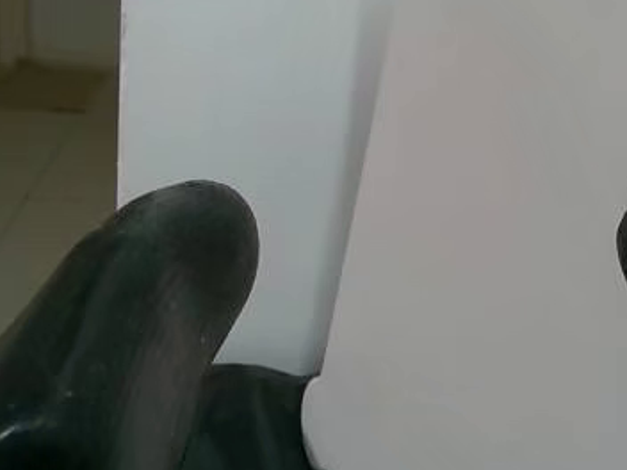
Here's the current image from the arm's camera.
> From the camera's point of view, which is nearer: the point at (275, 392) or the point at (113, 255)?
the point at (113, 255)
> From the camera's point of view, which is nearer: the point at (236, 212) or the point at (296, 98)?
the point at (236, 212)
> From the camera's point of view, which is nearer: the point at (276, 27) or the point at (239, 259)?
the point at (239, 259)
